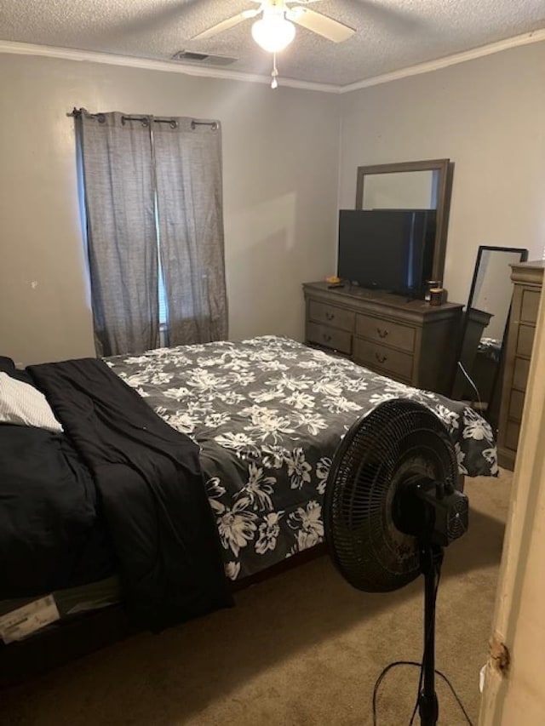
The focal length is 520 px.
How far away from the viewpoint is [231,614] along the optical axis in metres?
2.03

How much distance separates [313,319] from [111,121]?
86.2 inches

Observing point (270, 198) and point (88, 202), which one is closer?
point (88, 202)

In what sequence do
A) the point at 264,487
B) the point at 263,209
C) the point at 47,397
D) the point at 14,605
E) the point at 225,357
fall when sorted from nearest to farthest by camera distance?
the point at 14,605 → the point at 264,487 → the point at 47,397 → the point at 225,357 → the point at 263,209

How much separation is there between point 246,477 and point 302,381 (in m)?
0.87

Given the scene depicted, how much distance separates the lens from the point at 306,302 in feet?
15.2

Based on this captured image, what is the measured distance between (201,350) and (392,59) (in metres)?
2.37

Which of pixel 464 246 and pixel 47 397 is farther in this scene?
pixel 464 246

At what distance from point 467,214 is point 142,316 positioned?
7.98 ft

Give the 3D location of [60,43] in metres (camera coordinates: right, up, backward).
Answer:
(-1.31, 1.98, -3.23)

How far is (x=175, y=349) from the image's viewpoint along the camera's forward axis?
128 inches

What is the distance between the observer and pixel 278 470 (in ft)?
6.40

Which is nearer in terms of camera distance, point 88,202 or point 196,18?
point 196,18

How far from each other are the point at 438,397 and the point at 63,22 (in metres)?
2.81

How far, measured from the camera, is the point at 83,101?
346cm

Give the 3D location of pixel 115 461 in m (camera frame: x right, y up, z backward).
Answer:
(-0.54, -0.34, -1.80)

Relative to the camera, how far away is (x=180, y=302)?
4.02 metres

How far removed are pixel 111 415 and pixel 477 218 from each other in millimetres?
2765

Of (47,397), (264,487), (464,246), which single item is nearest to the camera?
(264,487)

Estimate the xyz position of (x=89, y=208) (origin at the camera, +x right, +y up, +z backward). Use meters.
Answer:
(-1.25, 1.06, -3.56)

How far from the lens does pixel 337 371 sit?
111 inches

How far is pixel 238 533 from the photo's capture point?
6.09 ft

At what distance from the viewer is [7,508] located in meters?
1.53
